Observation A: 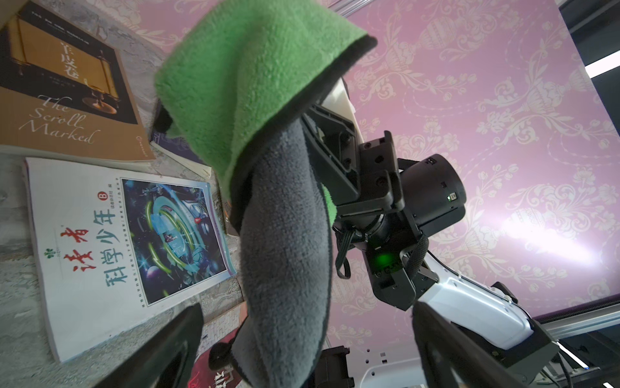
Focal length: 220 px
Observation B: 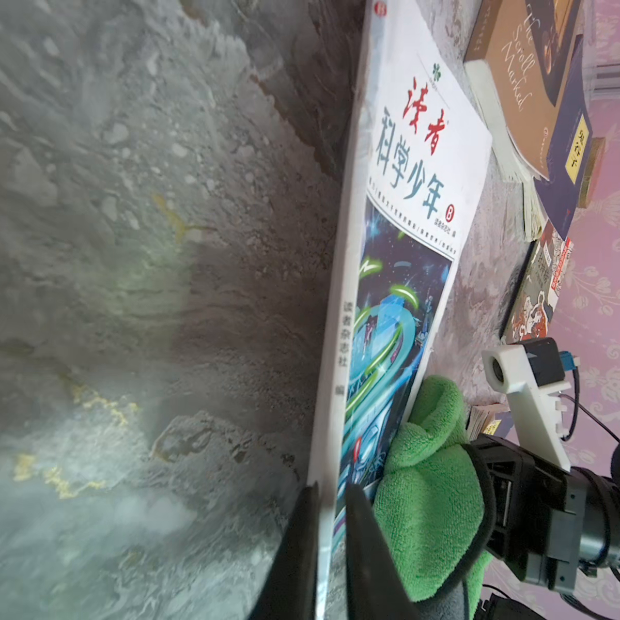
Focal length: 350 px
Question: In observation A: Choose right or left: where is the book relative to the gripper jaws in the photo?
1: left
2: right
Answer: 1: left

